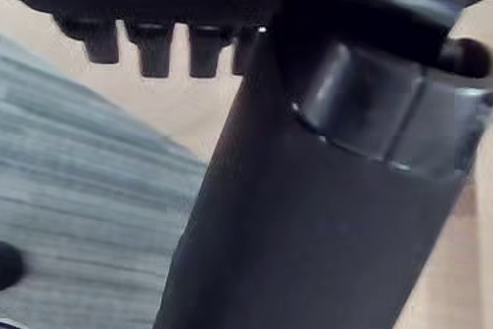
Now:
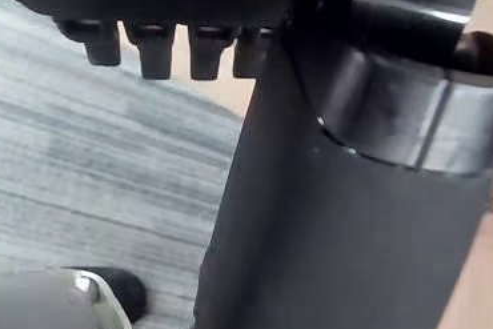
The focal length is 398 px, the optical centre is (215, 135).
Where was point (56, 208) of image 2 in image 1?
out of view
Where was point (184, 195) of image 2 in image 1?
[61, 171]
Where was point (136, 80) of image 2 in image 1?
[17, 65]
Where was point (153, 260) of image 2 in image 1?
[30, 228]
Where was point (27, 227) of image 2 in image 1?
out of view
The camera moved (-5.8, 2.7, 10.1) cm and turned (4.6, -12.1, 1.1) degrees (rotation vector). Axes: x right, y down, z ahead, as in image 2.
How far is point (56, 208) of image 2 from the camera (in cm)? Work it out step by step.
Same point in image 1: out of view, so can't triangulate
Estimated depth: about 47.5 cm
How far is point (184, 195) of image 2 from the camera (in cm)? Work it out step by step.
Same point in image 1: (61, 171)
Lens distortion: small
With the camera's turn undone = (61, 171) rotated by (-4.6, 12.1, -1.1) degrees = (152, 203)
Shift in x = 152 - 184 = -32 px
Pixels from centre = 152 - 215 = -63 px
Depth = (focal length * move right - pixels from centre * move ahead) / shift = (398 * (-5.8) - (-63) * 10.1) / (-32) = (-2308.4 - (-636.3)) / (-32) = -1672.1 / (-32) = 52.3 cm
